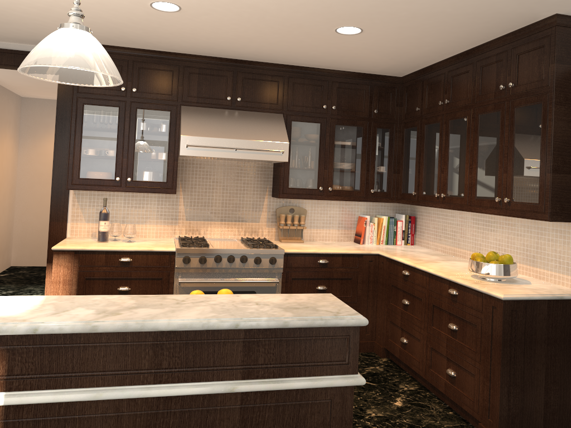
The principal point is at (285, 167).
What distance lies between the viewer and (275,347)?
1491mm

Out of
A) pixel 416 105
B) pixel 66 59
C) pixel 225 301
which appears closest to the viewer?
pixel 66 59

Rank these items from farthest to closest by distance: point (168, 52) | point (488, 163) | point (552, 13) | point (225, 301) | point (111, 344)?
point (168, 52)
point (488, 163)
point (552, 13)
point (225, 301)
point (111, 344)

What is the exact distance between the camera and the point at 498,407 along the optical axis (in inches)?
112

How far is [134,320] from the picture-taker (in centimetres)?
138

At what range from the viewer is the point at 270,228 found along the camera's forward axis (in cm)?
486

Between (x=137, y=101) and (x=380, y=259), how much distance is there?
2.57m

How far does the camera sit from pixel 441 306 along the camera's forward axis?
3.47 metres

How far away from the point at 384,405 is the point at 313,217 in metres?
1.99

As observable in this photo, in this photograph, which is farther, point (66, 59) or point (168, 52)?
point (168, 52)

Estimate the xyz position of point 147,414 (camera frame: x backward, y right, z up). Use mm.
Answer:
(-1398, -392, -703)

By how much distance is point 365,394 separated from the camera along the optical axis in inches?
139

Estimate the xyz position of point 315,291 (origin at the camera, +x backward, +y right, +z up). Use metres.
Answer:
(-4.35, 0.26, -1.10)

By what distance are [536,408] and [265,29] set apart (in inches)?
118

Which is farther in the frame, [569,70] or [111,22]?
[111,22]

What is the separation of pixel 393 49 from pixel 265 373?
10.00 ft

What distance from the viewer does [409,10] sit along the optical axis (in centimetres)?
303

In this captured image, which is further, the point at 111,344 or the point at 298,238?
the point at 298,238

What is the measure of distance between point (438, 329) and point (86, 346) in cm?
278

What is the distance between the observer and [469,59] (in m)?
3.82

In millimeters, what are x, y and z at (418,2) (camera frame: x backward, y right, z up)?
(-2895, 782, 971)

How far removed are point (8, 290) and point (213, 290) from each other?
11.2 feet

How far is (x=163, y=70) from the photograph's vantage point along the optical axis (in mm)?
4345
